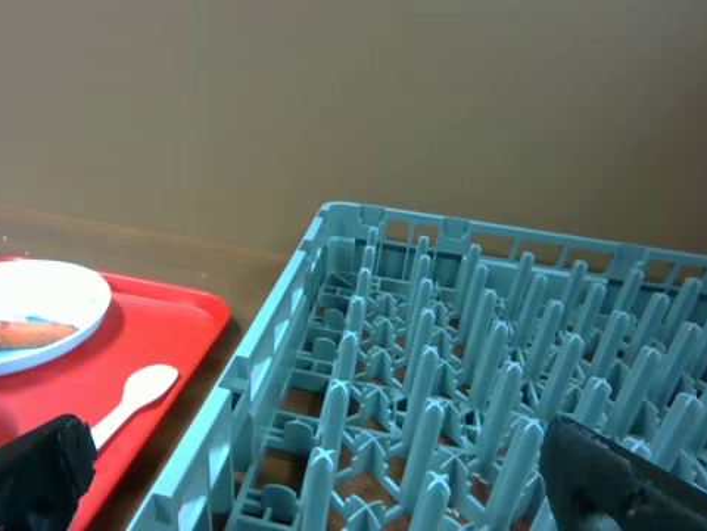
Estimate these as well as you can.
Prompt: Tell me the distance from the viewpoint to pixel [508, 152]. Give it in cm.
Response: 56 cm or so.

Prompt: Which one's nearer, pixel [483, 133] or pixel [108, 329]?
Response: Pixel [108, 329], it seems.

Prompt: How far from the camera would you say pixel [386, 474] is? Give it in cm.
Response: Its depth is about 31 cm.

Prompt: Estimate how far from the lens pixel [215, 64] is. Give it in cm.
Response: Somewhere near 56 cm.

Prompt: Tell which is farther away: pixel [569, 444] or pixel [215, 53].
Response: I'd go with pixel [215, 53].

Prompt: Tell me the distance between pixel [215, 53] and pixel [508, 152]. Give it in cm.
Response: The distance is about 36 cm.

